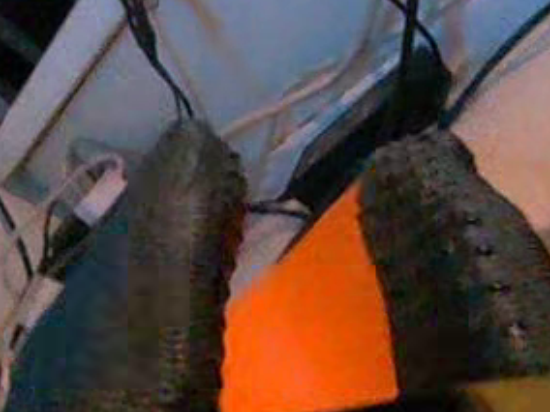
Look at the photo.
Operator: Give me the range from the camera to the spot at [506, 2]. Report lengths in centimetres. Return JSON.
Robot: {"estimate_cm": 44.7}
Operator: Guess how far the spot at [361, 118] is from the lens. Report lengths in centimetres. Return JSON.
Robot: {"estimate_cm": 50.6}
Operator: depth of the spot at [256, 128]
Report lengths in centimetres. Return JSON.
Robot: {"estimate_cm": 61.2}
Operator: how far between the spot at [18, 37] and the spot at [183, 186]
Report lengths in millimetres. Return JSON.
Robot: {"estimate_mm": 681}
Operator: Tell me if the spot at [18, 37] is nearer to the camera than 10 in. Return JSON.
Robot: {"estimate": false}
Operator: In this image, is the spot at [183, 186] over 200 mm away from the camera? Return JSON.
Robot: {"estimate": false}
